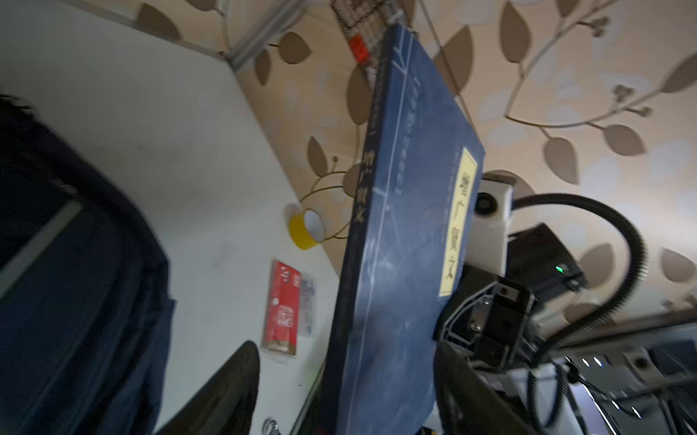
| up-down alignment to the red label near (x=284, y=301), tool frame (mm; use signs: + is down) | 271 |
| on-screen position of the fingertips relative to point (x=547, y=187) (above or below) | below |
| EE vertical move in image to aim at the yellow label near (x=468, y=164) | up |
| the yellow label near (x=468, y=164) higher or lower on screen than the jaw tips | higher |
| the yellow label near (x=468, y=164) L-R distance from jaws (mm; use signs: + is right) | 84 |
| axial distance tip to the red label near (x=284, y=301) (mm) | 297 |
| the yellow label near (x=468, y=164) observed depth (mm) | 169 |
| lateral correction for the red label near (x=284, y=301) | left |
